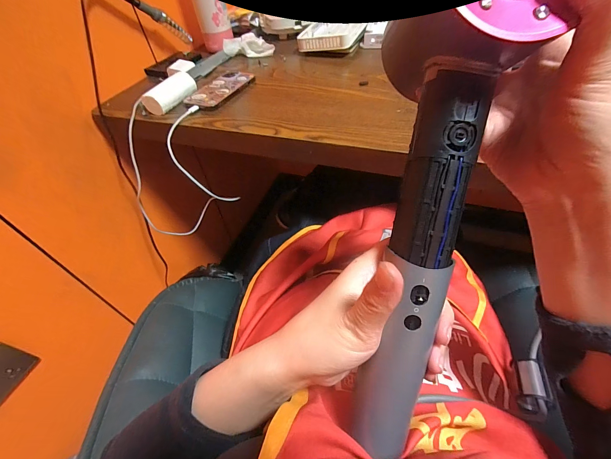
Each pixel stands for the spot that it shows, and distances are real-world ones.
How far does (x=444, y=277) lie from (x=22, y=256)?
2.330 feet

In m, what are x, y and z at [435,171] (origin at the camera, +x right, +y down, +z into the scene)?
(0.067, -0.030, 0.147)

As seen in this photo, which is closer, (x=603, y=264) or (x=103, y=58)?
(x=603, y=264)

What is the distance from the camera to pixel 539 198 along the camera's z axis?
16.0cm

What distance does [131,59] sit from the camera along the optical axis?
557 mm

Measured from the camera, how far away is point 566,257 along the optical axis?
16.3 cm

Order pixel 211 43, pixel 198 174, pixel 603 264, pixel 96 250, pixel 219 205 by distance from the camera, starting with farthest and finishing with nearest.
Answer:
1. pixel 219 205
2. pixel 198 174
3. pixel 211 43
4. pixel 96 250
5. pixel 603 264

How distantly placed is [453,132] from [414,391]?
14.9cm

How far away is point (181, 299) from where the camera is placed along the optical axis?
1.558ft

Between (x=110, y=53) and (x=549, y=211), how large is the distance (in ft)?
2.216

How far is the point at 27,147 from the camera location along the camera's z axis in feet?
1.411

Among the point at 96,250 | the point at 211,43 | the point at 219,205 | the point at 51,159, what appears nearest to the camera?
the point at 51,159

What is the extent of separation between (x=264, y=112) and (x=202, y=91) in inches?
5.40

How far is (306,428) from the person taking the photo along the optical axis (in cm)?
16.0

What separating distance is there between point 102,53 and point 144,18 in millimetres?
128

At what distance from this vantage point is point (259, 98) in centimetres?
49.7

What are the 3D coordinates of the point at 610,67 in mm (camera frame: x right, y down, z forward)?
(126, -67, 118)

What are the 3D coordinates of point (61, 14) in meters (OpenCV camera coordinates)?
(-0.372, -0.328, 0.435)

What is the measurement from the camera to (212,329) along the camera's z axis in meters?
0.475

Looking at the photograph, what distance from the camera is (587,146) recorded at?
0.437ft

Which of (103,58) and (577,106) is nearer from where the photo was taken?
(577,106)

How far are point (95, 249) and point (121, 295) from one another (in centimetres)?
14.4

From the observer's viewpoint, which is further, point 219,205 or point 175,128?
point 219,205
